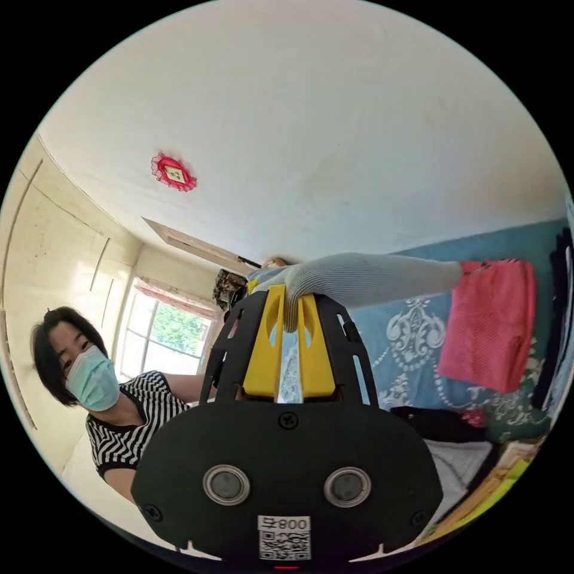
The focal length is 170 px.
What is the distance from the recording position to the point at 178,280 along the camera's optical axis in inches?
137.82

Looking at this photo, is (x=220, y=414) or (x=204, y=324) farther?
(x=204, y=324)

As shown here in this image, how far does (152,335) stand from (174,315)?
2.927 feet

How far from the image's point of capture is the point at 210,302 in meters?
3.760

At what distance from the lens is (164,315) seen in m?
3.497

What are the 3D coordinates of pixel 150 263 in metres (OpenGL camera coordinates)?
(-3.437, 0.668, -3.213)

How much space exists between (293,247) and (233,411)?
3.969 ft

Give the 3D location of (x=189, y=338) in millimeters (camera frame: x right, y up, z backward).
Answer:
(-2590, -1204, -3716)

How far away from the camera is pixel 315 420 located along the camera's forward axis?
4.5 cm

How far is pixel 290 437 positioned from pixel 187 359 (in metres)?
4.855

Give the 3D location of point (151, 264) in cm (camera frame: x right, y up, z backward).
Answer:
(-340.7, 65.3, -322.9)

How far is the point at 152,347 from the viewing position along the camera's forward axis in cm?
336.7

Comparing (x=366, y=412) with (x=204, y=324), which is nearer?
(x=366, y=412)

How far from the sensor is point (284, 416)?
47 millimetres

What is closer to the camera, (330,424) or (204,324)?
(330,424)

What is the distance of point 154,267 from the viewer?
3260mm

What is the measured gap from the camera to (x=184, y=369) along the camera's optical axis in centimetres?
363.6

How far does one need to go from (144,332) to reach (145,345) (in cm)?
33.9

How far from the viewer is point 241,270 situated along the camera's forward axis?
9.928ft

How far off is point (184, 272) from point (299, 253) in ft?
11.357

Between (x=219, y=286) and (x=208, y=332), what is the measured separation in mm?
1441
